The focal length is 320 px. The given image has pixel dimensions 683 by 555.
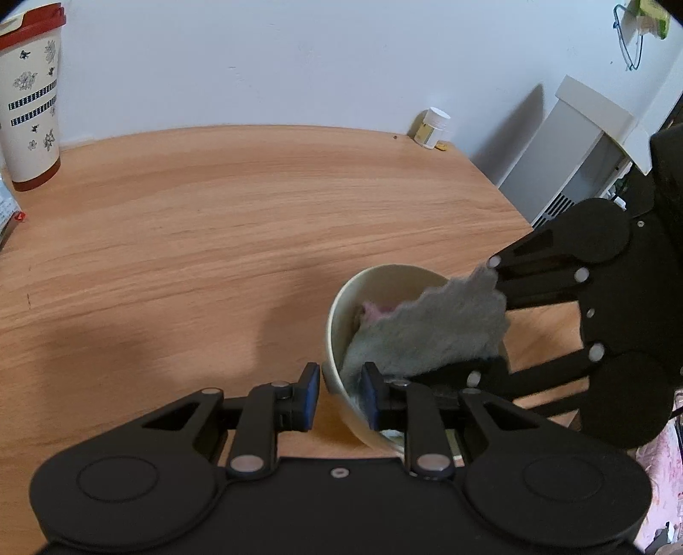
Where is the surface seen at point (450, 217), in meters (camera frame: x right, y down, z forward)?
(0.141, -0.089, 0.376)

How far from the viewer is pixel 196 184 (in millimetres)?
270

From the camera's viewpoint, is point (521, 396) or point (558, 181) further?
point (558, 181)

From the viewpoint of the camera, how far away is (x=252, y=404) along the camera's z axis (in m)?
0.089

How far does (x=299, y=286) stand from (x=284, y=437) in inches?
4.43

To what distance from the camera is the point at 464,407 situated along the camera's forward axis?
0.289 feet

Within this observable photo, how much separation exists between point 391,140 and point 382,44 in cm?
16.3

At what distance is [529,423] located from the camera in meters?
0.070

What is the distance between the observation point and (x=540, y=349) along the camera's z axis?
0.932 feet

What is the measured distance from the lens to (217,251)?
23.2 cm

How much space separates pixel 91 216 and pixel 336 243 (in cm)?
22.6

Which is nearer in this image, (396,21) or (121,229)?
(121,229)

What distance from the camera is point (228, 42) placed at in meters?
0.260

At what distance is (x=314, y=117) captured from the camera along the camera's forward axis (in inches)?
15.93

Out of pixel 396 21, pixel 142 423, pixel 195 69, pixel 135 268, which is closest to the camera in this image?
pixel 142 423

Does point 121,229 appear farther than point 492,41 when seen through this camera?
No

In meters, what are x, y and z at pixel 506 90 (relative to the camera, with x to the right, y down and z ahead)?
(0.341, -0.400, 0.483)

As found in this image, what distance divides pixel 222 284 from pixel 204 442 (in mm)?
159

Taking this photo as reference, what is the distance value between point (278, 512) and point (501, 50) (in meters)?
0.654

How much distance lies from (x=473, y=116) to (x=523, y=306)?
1.776 feet

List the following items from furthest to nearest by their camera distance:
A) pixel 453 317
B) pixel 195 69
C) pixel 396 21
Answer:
pixel 396 21, pixel 195 69, pixel 453 317

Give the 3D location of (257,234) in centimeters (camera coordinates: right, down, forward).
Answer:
(-6.8, -4.5, 25.7)

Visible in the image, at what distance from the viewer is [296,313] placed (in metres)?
0.223
